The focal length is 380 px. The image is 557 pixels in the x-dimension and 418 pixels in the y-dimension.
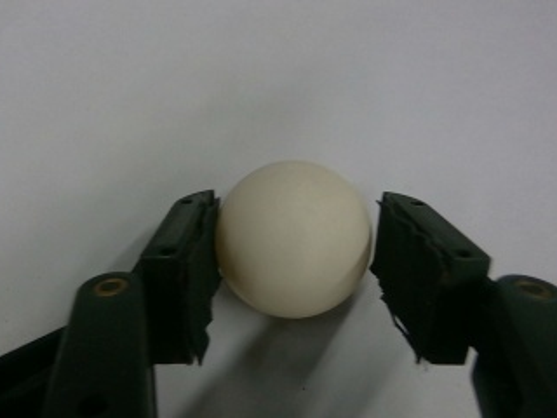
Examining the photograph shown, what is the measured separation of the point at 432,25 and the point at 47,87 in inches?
6.10

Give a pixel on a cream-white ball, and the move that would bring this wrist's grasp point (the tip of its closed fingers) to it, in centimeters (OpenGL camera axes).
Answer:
[295,237], offset (-0.2, 0.2, 4.1)

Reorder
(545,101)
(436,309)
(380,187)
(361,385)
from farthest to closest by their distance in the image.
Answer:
(545,101) > (380,187) > (361,385) > (436,309)

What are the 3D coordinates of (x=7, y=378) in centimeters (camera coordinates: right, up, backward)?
(-4.3, -2.7, -5.8)

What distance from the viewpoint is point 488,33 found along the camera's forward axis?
16.3cm

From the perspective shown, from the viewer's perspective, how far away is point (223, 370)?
104mm

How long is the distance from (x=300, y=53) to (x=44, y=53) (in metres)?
0.097

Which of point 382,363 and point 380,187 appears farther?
point 380,187

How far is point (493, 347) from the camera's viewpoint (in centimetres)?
6.3

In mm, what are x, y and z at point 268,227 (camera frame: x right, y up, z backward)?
(-2, -4, -73)

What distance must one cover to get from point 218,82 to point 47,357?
0.107 metres

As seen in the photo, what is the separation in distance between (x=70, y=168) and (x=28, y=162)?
0.55 inches

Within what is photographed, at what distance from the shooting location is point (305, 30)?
15.4 cm

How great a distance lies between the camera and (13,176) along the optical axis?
118 mm

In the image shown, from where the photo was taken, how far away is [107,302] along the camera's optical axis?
61 mm

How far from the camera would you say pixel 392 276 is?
0.087 meters

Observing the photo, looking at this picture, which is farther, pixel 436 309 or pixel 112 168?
pixel 112 168

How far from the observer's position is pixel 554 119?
0.488ft
